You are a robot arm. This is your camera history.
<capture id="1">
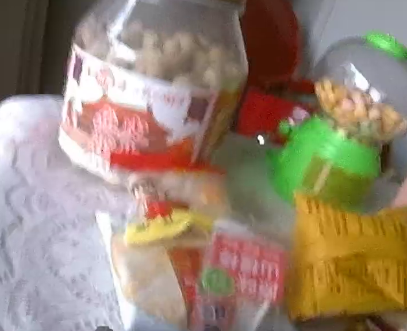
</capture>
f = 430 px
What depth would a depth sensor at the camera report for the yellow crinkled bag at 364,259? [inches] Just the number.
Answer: 8.5
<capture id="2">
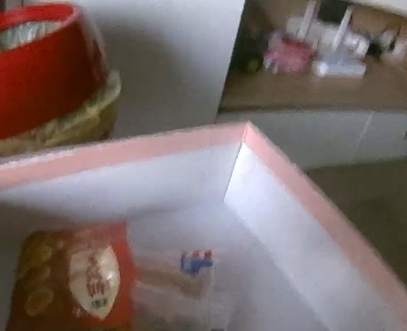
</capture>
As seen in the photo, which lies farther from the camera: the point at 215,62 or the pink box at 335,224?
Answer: point at 215,62
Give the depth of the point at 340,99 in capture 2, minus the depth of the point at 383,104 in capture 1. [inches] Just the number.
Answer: 36.9
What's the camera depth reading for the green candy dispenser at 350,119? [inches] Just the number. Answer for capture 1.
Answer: 12.0
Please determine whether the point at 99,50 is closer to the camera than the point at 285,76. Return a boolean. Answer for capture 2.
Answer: true
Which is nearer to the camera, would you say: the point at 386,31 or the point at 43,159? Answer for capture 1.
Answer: point at 43,159
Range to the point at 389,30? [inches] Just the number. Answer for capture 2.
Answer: 60.7
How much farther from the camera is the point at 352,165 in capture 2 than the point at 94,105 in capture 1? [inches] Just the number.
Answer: 46.5
